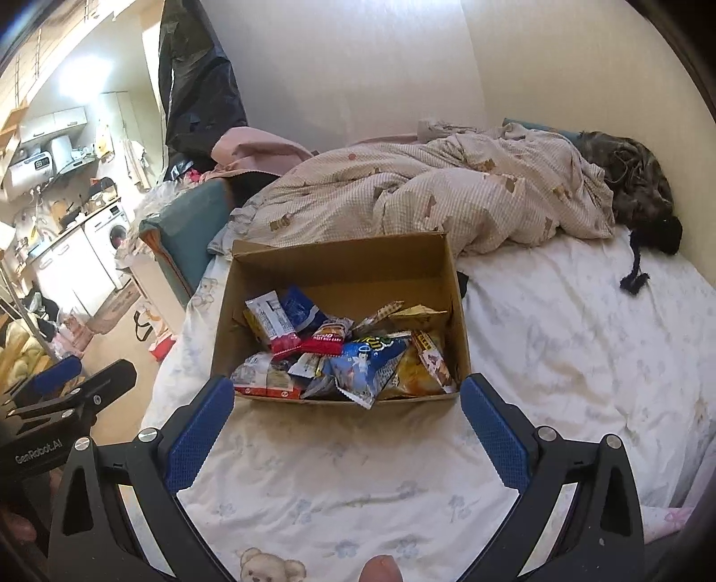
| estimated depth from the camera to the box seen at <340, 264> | 367 millimetres |
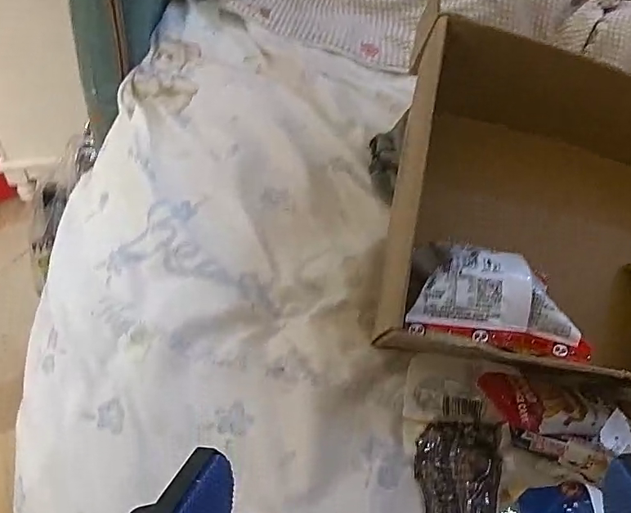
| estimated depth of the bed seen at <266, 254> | 341 millimetres |
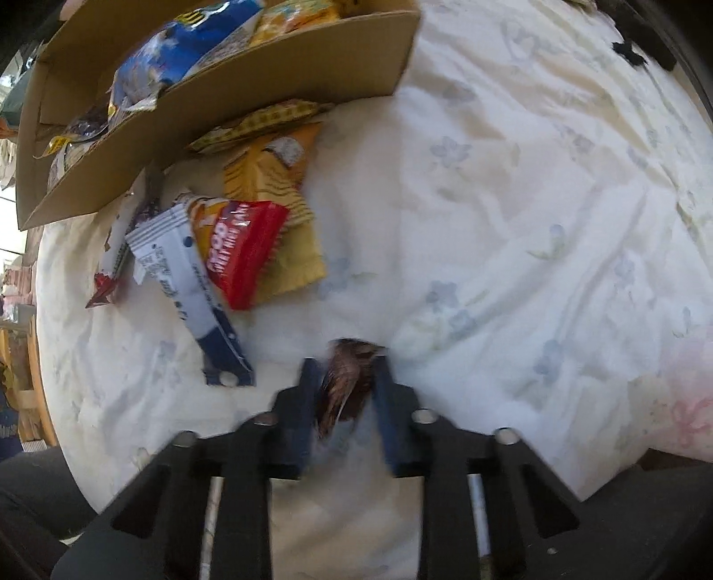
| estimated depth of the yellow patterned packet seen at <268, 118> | 121 millimetres |
